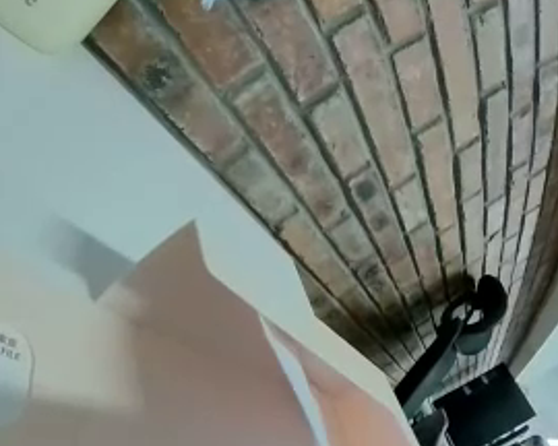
The camera's distance to the folder at column 63, row 424 comes out to 0.069 metres.
Comparing how far point column 246, row 110 and point column 104, row 389 are from the camera, the farther is point column 246, row 110.
Seen from the camera, point column 81, row 422 lies at a depth of 0.074 metres.
The distance from the camera to point column 145, row 29 is 0.263 metres.
For point column 368, row 329 versus point column 191, row 118, the deeper object is point column 368, row 329.
